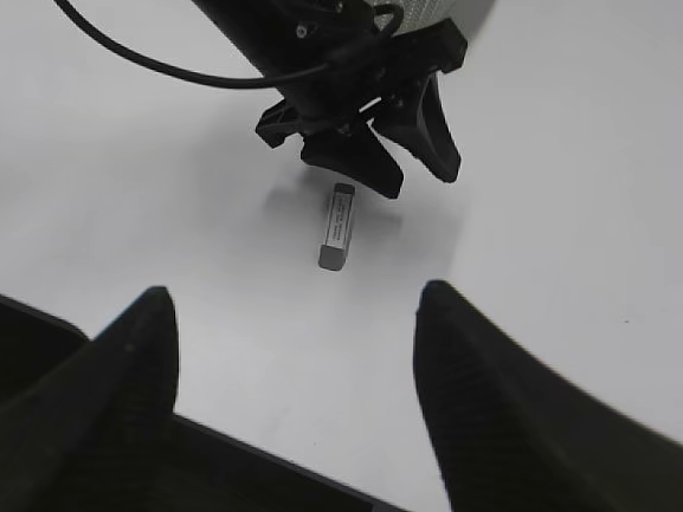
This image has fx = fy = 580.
the eraser distance (gripper tips) - 0.256m
